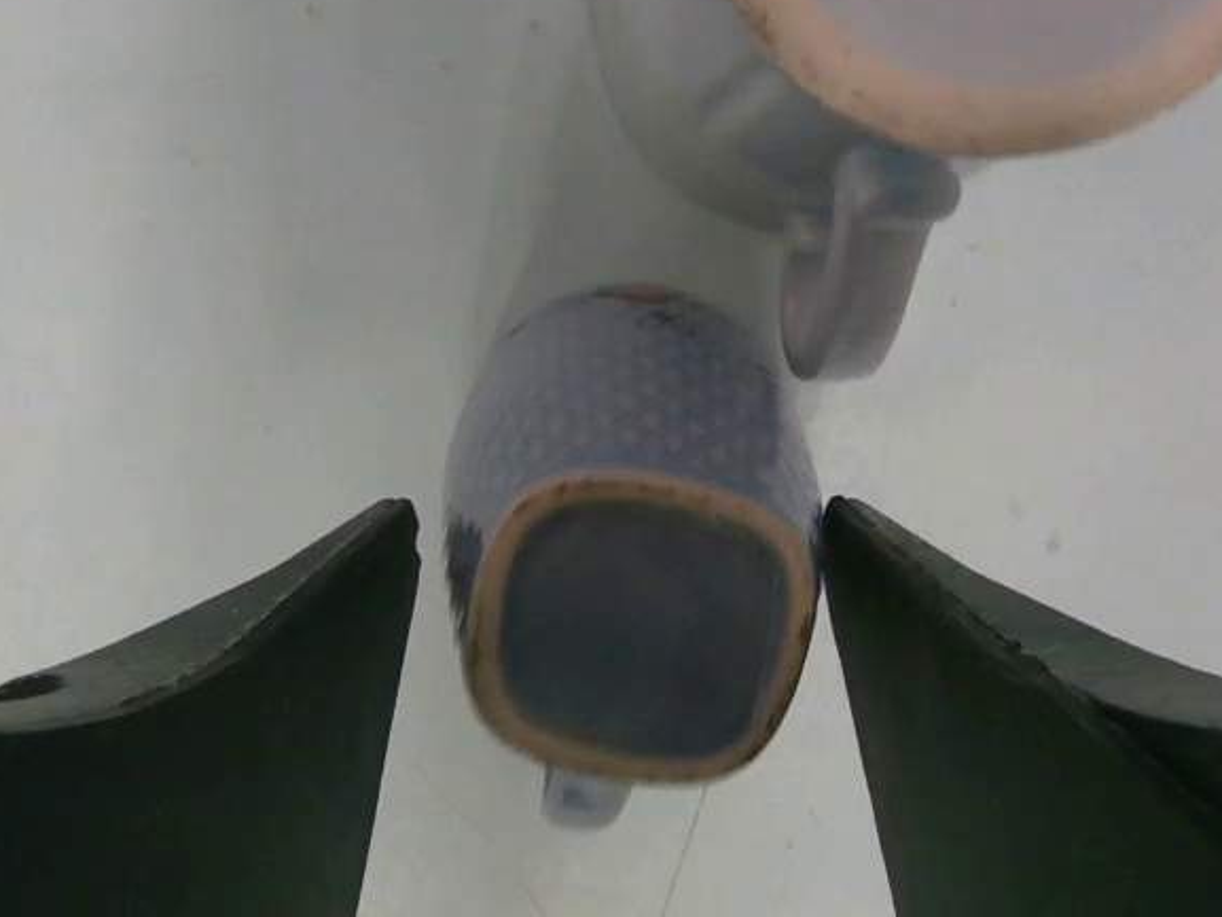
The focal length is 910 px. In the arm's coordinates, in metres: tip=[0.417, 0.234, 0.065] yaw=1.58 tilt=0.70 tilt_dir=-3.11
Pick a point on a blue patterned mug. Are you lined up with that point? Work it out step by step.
Blue patterned mug: pixel (632, 602)
Spot straight below the gripper: (618, 516)
Gap right in the picture ≈ 0.003 m
Gap up in the picture ≈ 0.001 m
Picture right, in the arm's axes = (cos(yaw), sin(yaw)) = (cos(1.58), sin(1.58)) = (-0.009, 1.000)
Picture up, in the arm's axes = (-sin(yaw), cos(yaw)) = (-1.000, -0.009)
Move = gap right * picture right + gap up * picture up = 0.003 * (-0.009, 1.000) + 0.001 * (-1.000, -0.009) = (-0.001, 0.003) m
Goal = tip + move = (0.417, 0.234) + (-0.001, 0.003) = (0.416, 0.237) m
Distance to move = sqrt((-0.001)^2 + 0.003^2) = 0.003 m
Lined up (within 0.02 m)? 0.003 < 0.02, so yes
